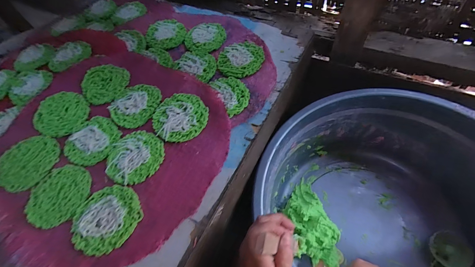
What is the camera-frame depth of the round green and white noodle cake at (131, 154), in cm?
31.6
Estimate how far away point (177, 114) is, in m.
0.332
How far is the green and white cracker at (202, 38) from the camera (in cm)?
43.3
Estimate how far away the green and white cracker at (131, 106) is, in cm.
35.4
